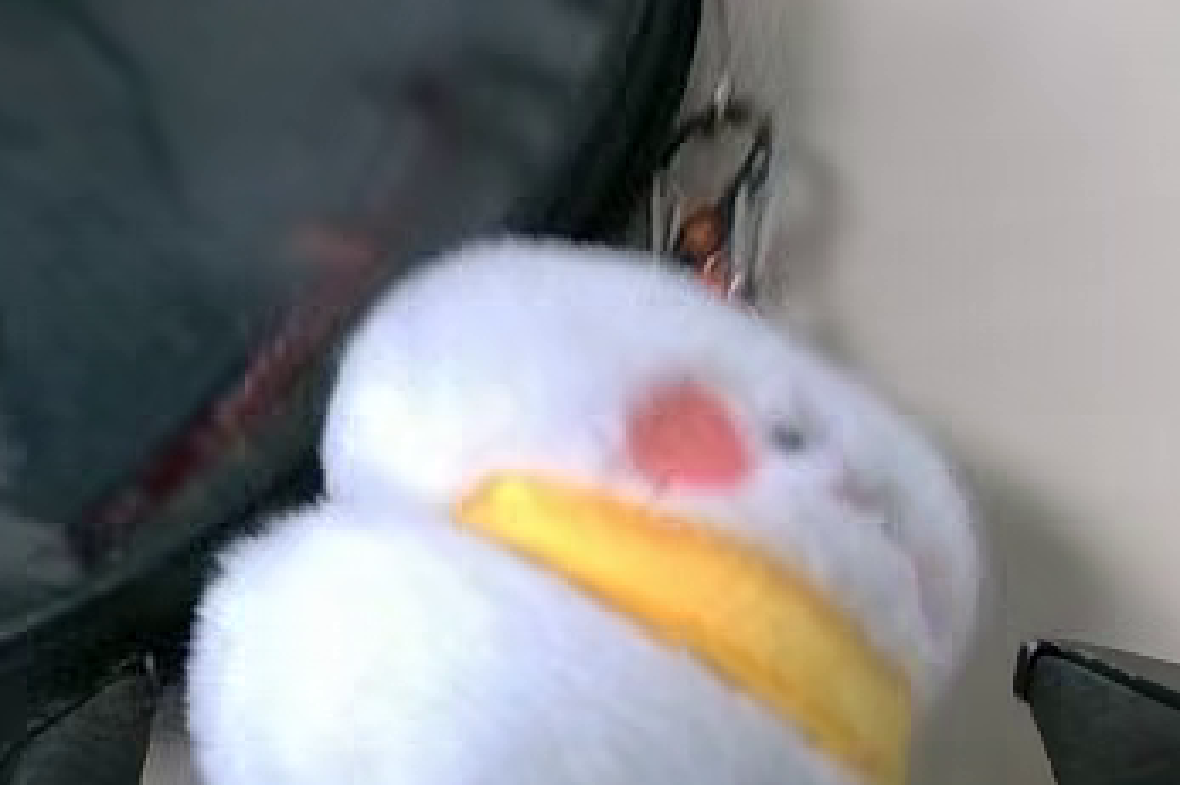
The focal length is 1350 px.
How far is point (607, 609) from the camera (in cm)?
8.2
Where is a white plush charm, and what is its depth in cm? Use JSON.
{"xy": [566, 681], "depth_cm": 7.8}
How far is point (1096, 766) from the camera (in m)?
0.090
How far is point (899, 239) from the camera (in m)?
0.129
